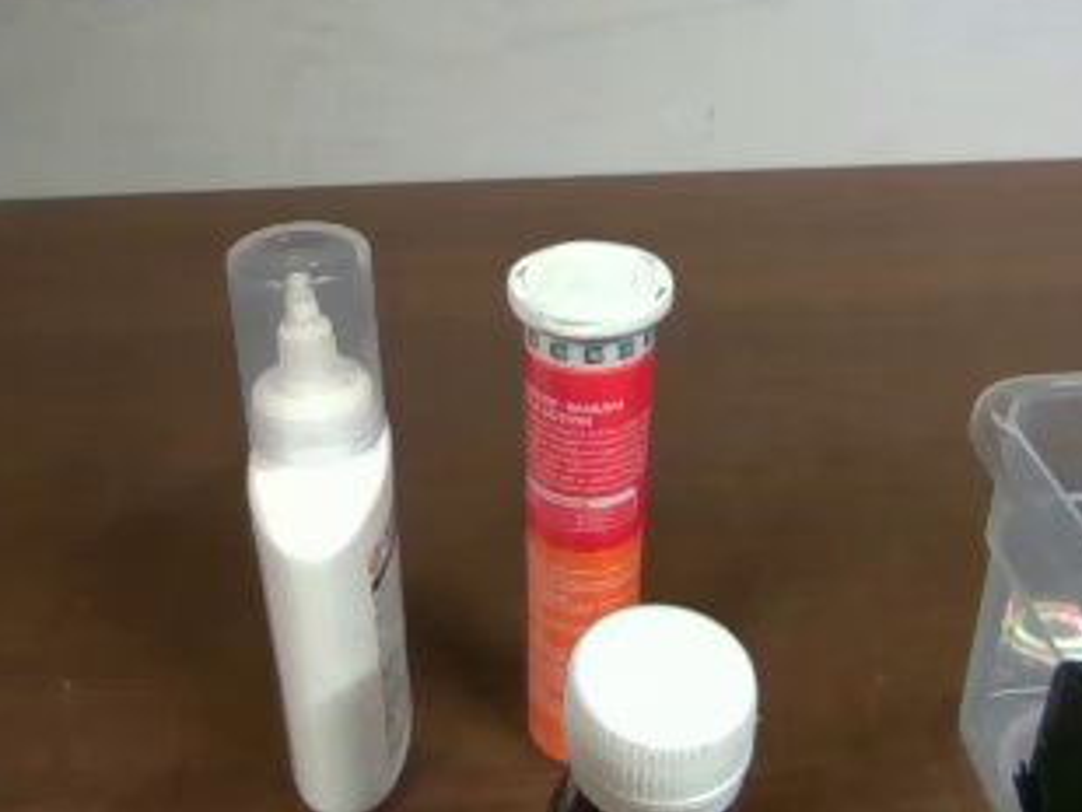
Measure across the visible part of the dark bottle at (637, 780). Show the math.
Actual size ≈ 2.7 cm
Endpoints: (565, 779), (740, 782)
Size in the image = sqrt((740 - 565)^2 + (782 - 779)^2) = 175 px
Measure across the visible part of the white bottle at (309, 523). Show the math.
Actual size ≈ 2.9 cm
Endpoints: (255, 528), (391, 516)
Size in the image = sqrt((391 - 255)^2 + (528 - 516)^2) = 137 px
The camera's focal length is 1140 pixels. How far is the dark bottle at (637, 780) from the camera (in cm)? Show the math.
Depth = focal length * actual size / size in the image = 1140 * 2.7 / 175 = 17.6 cm
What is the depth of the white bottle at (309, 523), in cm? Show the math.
Depth = focal length * actual size / size in the image = 1140 * 2.9 / 137 = 24.1 cm
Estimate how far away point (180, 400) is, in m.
0.452
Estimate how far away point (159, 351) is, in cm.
48.4
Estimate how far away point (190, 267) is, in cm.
55.1
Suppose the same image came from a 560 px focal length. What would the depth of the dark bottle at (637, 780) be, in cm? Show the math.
Depth = focal length * actual size / size in the image = 560 * 2.7 / 175 = 8.6 cm
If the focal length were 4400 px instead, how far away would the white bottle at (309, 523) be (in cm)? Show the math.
Depth = focal length * actual size / size in the image = 4400 * 2.9 / 137 = 93.1 cm
